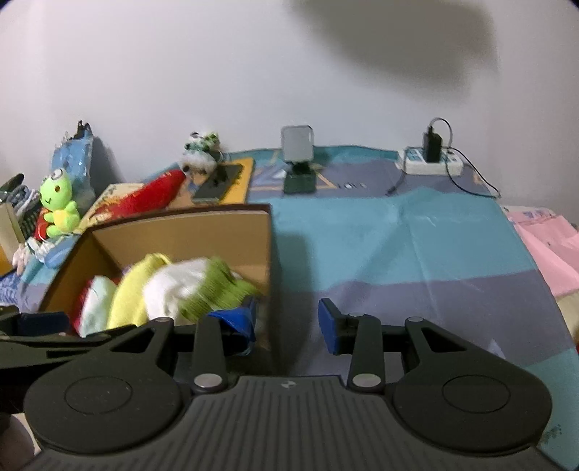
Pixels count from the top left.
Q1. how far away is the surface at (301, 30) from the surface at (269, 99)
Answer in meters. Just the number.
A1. 0.191

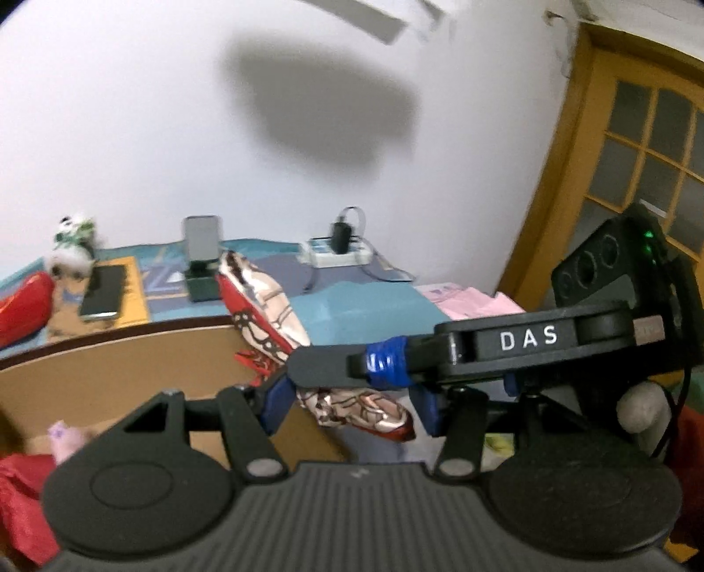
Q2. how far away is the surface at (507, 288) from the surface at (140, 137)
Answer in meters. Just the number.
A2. 1.676

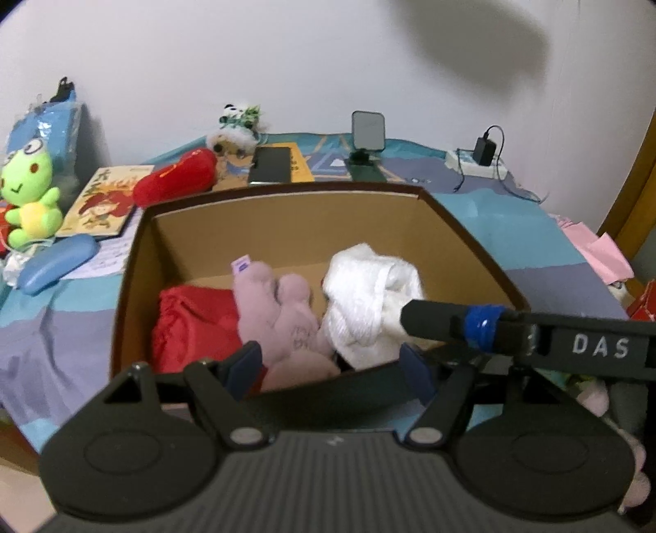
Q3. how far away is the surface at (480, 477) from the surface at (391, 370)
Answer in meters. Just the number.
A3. 0.141

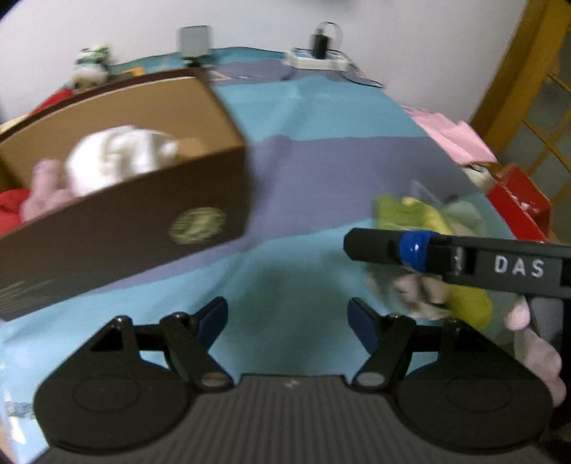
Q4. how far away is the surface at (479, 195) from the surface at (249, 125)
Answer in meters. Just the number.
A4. 0.433

